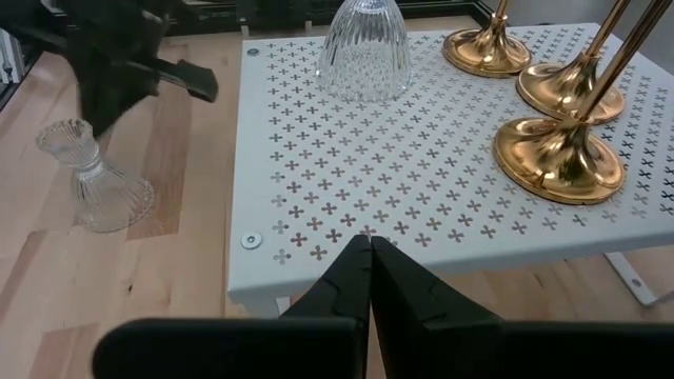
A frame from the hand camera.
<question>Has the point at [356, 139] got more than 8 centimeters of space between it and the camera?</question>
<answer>Yes.</answer>
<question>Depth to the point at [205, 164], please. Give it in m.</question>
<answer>0.373 meters.</answer>
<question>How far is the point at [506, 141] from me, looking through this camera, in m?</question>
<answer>0.191 meters.</answer>
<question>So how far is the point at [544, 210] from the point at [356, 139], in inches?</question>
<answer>4.1 inches.</answer>
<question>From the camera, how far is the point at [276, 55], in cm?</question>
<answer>26.1 centimeters.</answer>
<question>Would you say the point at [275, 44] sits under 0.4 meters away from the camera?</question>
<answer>Yes.</answer>
